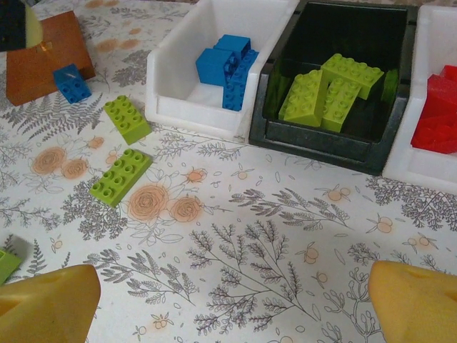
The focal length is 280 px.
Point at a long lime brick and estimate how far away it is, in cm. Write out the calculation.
Pixel: (341, 67)
Edges: (328, 60), (374, 85)
Size in the image = √((374 - 328)² + (85 - 60)²) = 52 px
Real size ≈ 6.1 cm
Distance = focal length · real size / size in the image = 280 · 6.1 / 52 = 32.8 cm
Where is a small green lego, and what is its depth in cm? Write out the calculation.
Pixel: (131, 166)
Edges: (100, 200), (140, 153)
Size in the image = √((140 - 100)² + (200 - 153)²) = 62 px
Real size ≈ 6.2 cm
Distance = focal length · real size / size in the image = 280 · 6.2 / 62 = 28.0 cm
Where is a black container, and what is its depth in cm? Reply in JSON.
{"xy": [375, 35], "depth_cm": 30.6}
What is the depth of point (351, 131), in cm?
29.6
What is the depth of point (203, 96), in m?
0.355
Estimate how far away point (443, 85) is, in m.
0.271
